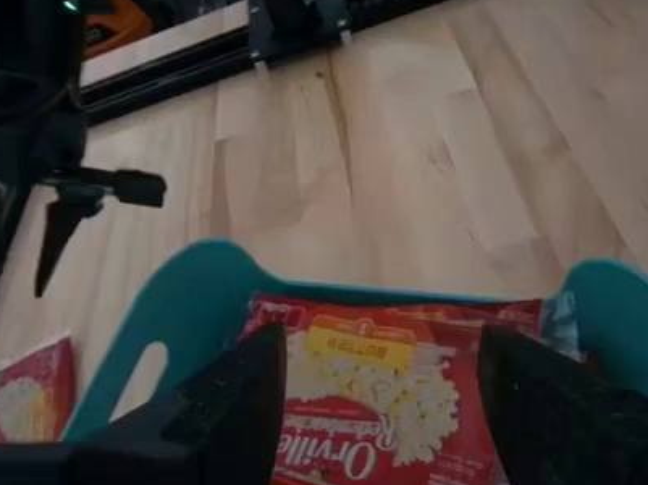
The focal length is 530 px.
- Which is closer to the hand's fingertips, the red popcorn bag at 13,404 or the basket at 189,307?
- The basket.
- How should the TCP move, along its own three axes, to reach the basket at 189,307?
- Left 4.2 inches, down 3.3 inches, forward 7.9 inches.
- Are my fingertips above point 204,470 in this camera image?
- Yes.
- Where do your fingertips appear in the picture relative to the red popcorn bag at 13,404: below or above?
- Above.
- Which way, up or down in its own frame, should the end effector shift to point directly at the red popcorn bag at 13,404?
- Down.
